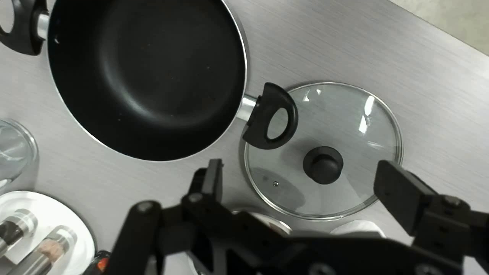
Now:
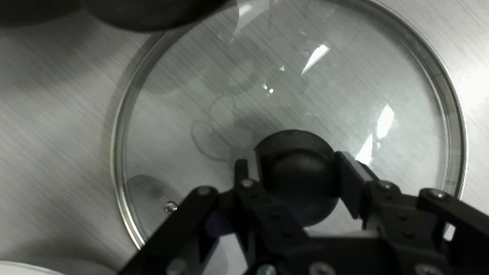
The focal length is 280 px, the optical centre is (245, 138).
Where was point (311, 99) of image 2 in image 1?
[328, 125]
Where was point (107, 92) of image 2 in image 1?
[240, 143]
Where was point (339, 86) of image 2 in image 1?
[340, 116]
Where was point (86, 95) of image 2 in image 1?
[232, 146]
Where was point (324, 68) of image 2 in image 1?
[331, 111]
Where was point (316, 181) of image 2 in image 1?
[335, 165]
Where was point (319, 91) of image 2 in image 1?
[331, 121]
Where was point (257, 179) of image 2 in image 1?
on the gripper
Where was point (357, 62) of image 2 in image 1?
[345, 105]
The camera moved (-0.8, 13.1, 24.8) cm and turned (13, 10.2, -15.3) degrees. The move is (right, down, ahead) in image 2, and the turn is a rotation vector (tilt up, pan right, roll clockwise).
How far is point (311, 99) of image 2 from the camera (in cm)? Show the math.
In image 1: (328, 125)
Lens distortion: small
Corrected for the turn = (328, 125) rotated by (-13, -10.2, 15.3) degrees = (270, 204)
Parallax in y = 204 − 99 = 105 px
Pixels from centre = 204 − 138 = 66 px
Depth = (focal length × move down − pixels from centre × move ahead) / parallax = (280 × 13.1 − 66 × 24.8) / 105 = (3668 − 1636.8) / 105 = 2031.2 / 105 = 19.3 cm
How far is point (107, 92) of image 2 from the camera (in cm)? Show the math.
In image 1: (240, 143)
Lens distortion: small
Corrected for the turn = (240, 143) rotated by (-13, -10.2, 15.3) degrees = (179, 200)
Parallax in y = 200 − 92 = 108 px
Pixels from centre = 200 − 138 = 62 px
Depth = (focal length × move down − pixels from centre × move ahead) / parallax = (280 × 13.1 − 62 × 24.8) / 108 = (3668 − 1537.6) / 108 = 2130.4 / 108 = 19.7 cm
